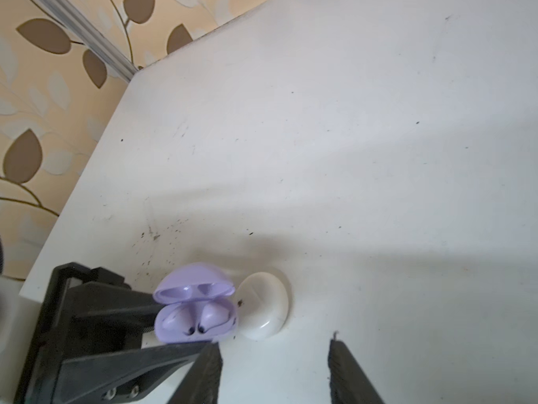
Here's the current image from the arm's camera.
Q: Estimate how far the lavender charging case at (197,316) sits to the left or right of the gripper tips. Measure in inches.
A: Around 2 in to the left.
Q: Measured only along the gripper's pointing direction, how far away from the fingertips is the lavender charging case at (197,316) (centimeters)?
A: That'd be 6 cm.
